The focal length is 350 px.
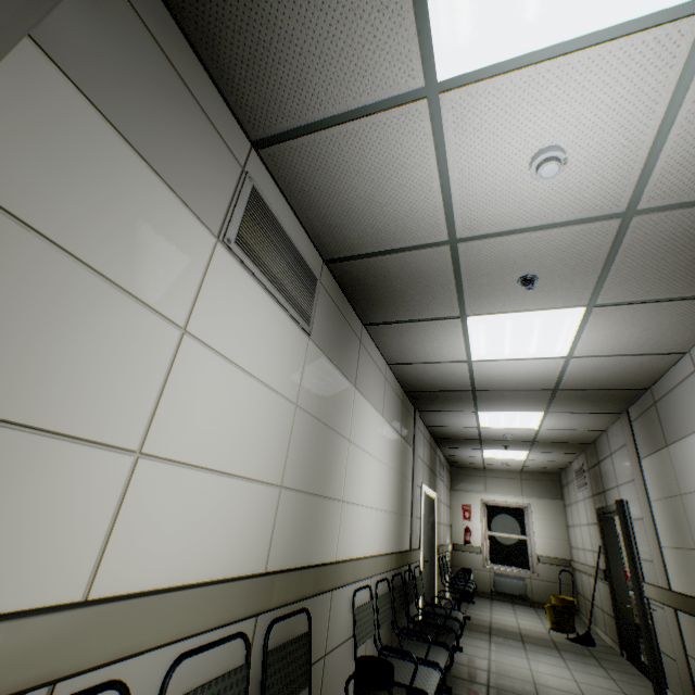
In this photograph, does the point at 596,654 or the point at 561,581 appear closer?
the point at 596,654

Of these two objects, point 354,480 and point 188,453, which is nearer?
point 188,453

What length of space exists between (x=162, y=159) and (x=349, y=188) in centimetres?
107

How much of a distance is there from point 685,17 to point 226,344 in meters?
2.24

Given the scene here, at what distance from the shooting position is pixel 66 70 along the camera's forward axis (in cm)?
108

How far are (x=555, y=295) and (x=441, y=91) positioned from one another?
1.90m

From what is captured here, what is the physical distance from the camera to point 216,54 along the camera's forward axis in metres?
1.57

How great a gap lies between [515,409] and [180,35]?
18.5ft

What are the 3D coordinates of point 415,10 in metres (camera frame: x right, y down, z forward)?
(0.27, -1.33, 1.37)

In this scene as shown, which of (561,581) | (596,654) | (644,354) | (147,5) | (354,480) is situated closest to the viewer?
(147,5)

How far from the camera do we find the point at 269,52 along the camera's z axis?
1540 millimetres

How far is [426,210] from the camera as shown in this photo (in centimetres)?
221

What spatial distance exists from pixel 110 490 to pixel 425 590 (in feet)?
20.9

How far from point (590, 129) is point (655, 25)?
15.3 inches

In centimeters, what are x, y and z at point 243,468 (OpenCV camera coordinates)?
(-52, 61, 175)

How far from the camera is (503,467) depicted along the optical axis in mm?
9992

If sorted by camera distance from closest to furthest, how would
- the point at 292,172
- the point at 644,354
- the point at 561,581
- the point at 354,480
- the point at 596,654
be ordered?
the point at 292,172, the point at 354,480, the point at 644,354, the point at 596,654, the point at 561,581

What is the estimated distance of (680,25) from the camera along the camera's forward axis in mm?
1309

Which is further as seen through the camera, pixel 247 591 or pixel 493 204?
pixel 493 204

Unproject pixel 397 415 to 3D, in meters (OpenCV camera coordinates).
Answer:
(0.71, 0.95, 4.86)

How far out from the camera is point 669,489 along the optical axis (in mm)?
3869

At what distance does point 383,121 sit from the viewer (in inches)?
68.7

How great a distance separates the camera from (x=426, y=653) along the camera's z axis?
2975 mm
